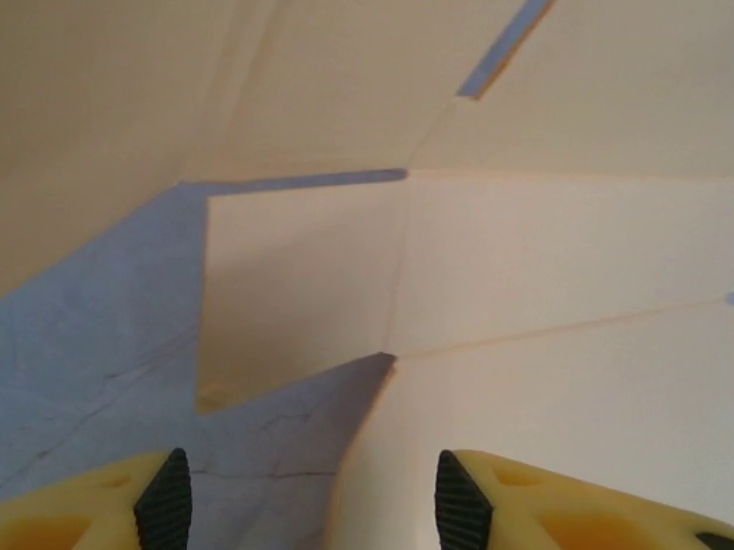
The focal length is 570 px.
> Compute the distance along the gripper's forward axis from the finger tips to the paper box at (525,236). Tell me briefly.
About 6 centimeters along the axis.
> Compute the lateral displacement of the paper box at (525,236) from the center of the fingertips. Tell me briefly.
Best guess: 5 centimeters to the right.
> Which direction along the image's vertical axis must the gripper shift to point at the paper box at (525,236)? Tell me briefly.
Needs to go up.
